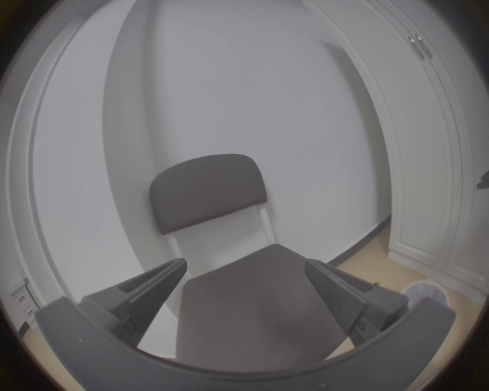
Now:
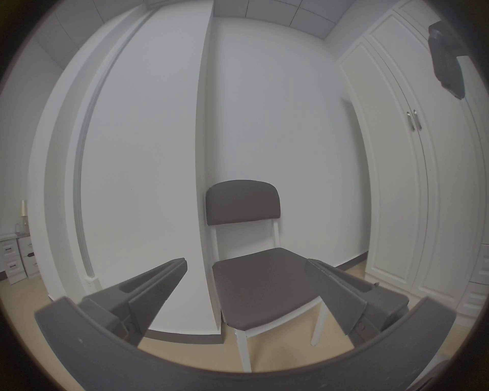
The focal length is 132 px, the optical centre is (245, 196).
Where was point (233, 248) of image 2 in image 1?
[214, 251]
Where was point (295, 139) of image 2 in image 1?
[271, 90]
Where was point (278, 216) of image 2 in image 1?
[264, 199]
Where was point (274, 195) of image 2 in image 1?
[252, 170]
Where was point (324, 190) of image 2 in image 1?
[324, 152]
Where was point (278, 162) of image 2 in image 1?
[252, 123]
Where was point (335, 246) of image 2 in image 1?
[349, 222]
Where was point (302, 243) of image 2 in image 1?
[306, 227]
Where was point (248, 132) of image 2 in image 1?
[202, 94]
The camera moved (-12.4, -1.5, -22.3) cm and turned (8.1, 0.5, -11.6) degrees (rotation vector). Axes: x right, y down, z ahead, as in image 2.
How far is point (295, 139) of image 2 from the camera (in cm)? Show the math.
Same point in image 1: (271, 90)
Lens distortion: too large to triangulate
Depth by eye ≈ 82.1 cm
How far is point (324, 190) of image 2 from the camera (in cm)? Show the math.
Same point in image 1: (324, 152)
Lens distortion: too large to triangulate
Depth by eye ≈ 85.1 cm
